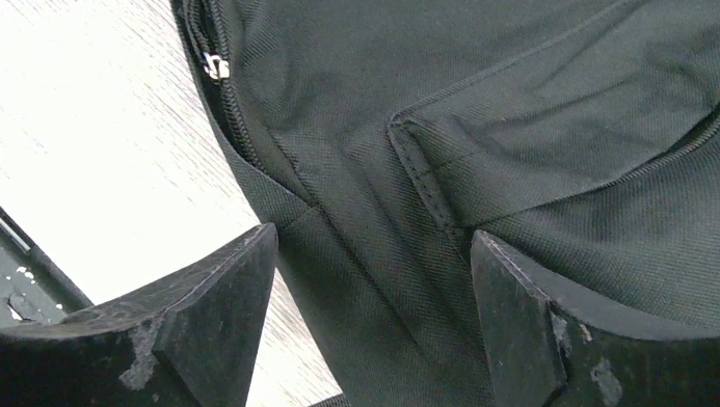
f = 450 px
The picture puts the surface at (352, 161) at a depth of 16 centimeters.
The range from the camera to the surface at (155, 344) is 7 centimeters.
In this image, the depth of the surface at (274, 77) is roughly 18 centimeters.
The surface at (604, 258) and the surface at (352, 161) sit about 9 centimeters from each other.
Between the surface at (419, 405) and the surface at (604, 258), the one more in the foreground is the surface at (604, 258).
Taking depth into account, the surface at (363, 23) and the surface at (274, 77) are 5 centimeters apart.
